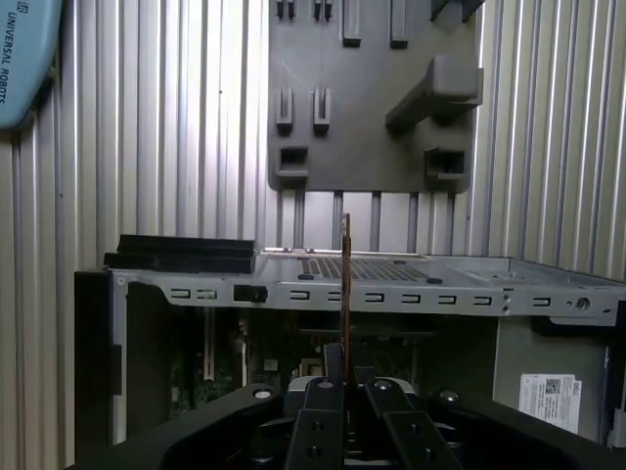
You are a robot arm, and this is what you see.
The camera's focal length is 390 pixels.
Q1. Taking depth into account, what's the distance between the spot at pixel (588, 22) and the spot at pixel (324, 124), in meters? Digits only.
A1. 0.301

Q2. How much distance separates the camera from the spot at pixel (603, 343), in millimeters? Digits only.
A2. 254

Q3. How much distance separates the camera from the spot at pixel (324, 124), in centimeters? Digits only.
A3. 35.9

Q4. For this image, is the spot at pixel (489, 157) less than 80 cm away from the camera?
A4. yes

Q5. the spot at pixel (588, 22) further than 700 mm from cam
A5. no

